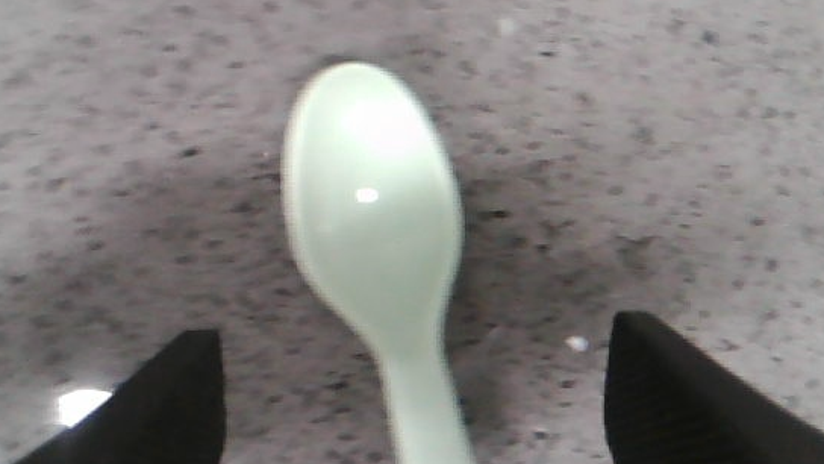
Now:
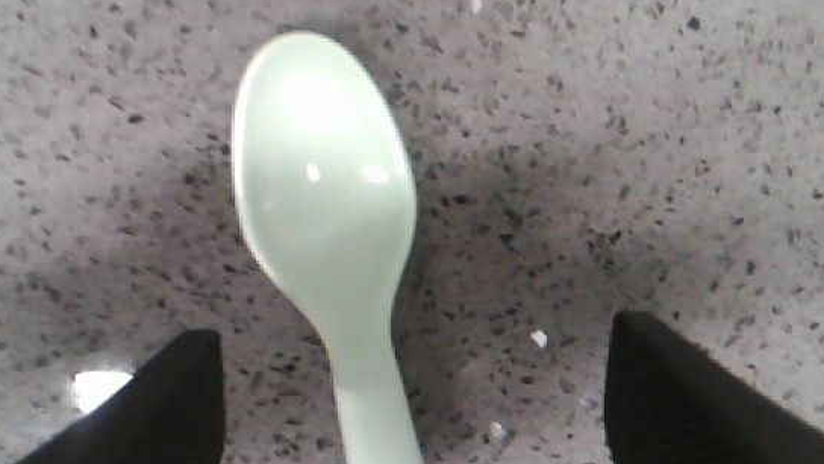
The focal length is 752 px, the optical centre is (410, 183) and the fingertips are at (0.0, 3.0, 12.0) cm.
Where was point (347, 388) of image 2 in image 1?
[401, 402]
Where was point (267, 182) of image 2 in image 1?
[321, 208]
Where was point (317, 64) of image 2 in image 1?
[369, 93]
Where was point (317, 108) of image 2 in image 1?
[368, 135]
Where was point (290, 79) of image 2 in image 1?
[343, 108]
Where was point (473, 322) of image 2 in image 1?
[513, 331]
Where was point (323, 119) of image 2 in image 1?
[374, 145]
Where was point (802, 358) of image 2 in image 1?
[822, 348]
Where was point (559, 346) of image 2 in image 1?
[596, 350]
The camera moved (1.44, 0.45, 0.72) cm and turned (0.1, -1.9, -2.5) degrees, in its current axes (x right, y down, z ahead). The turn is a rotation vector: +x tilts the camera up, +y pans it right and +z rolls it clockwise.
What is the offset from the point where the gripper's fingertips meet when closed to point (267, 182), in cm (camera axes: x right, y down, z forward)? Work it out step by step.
In image 1: (321, 208)
Lens distortion: small
Corrected for the turn = (321, 208) rotated by (-0.1, 1.9, 2.5) degrees = (345, 206)
Disparity in x = 345 − 267 = 78 px
Pixels from centre = 345 − 410 = -65 px
Depth = (focal length × move right − pixels from centre × move ahead) / disparity = (752 × 1.44 − (-65) × 0.72) / 78 = (1082.88 − (-46.8)) / 78 = 1129.68 / 78 = 14.5 cm
Right of the camera = (x − centre x) × depth / focal length = (267 − 410) × 14.5 / 752 = -2.8 cm
Down from the camera = (y − centre y) × depth / focal length = (182 − 183) × 14.5 / 752 = 0.0 cm
From the fingertips = (right, down, depth) − fingertips = (-2.8, 0.0, 14.5) − (0.0, 3.0, 12.0) = (-2.8, -3.0, 2.5) cm
Is that point where the fingertips would close? no
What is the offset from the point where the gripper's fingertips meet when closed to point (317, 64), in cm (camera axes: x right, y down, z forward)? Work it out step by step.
In image 1: (369, 93)
Lens distortion: small
Corrected for the turn = (369, 93) rotated by (-0.1, 1.9, 2.5) degrees = (398, 93)
Disparity in x = 398 − 317 = 81 px
Pixels from centre = 398 − 410 = -12 px
Depth = (focal length × move right − pixels from centre × move ahead) / disparity = (752 × 1.44 − (-12) × 0.72) / 81 = (1082.88 − (-8.64)) / 81 = 1091.52 / 81 = 13.5 cm
Right of the camera = (x − centre x) × depth / focal length = (317 − 410) × 13.5 / 752 = -1.7 cm
Down from the camera = (y − centre y) × depth / focal length = (64 − 183) × 13.5 / 752 = -2.1 cm
From the fingertips = (right, down, depth) − fingertips = (-1.7, -2.1, 13.5) − (0.0, 3.0, 12.0) = (-1.7, -5.1, 1.5) cm
Is that point where the fingertips would close? no
